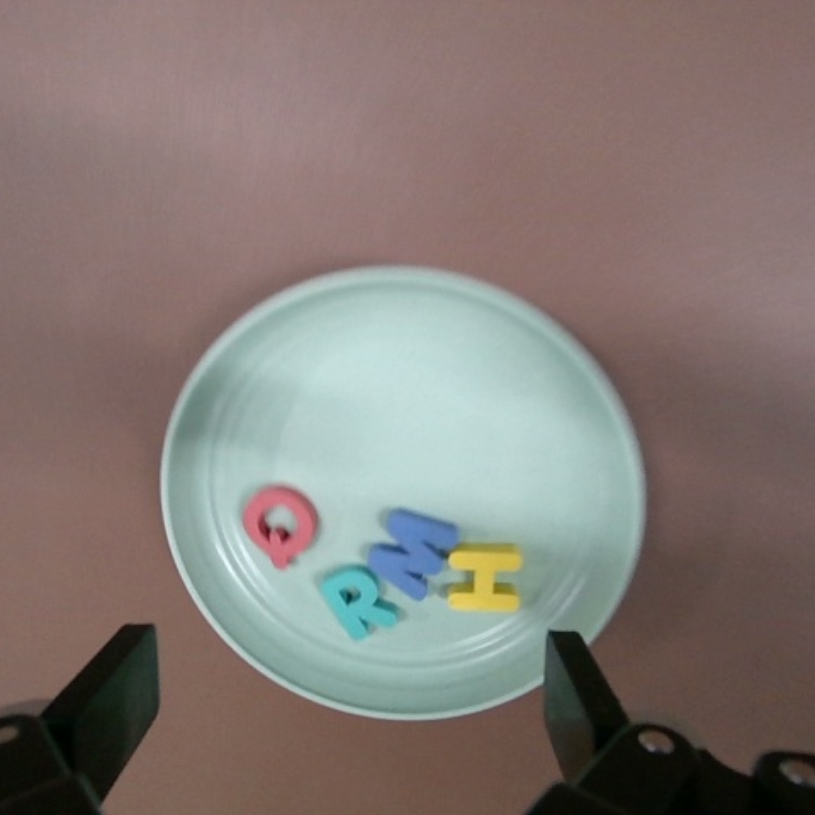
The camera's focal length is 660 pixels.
Operator: Within 4 centimeters, is the end effector aimed at the mint green plate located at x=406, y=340? Reply YES or NO.
Robot: NO
Operator: tcp to the mint green plate along the approach axis, how far
(Unit: cm) Round it.
Robot: 12
